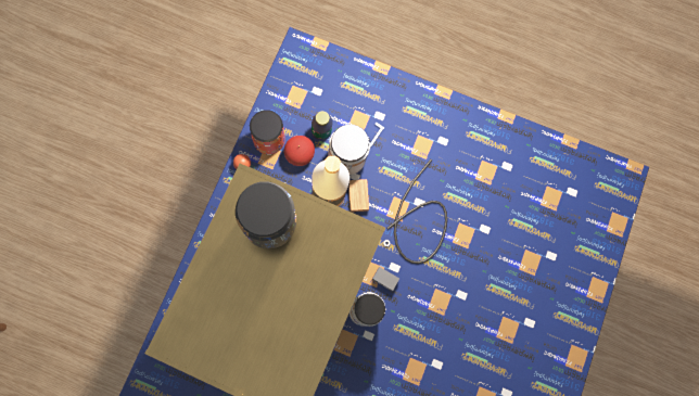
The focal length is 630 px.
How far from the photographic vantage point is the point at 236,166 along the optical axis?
142.6cm

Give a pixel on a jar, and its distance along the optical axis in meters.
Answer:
(350, 147), 1.356 meters

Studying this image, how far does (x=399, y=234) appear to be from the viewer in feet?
4.754

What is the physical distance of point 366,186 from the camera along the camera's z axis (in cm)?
144.3

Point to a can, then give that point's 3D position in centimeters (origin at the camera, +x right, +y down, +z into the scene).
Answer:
[267,131], at (-17.9, -14.4, 136.5)

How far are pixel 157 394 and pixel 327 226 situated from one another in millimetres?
647

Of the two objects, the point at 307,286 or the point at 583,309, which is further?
the point at 583,309

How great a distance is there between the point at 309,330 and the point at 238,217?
21.6 centimetres

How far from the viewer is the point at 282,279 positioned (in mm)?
961

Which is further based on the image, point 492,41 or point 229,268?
point 492,41

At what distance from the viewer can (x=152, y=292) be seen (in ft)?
7.477

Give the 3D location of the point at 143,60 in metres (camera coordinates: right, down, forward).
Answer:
(-0.812, -0.544, 2.452)

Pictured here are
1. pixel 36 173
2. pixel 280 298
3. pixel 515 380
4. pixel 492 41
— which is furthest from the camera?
pixel 492 41

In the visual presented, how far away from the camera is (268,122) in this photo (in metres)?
1.369

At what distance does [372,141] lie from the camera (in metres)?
1.483

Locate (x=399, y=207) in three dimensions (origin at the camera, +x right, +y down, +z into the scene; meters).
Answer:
(0.116, 0.022, 1.455)

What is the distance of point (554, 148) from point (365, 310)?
62.2 centimetres

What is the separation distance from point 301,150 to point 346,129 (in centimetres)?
11.9

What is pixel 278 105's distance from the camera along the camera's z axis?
1.493 meters
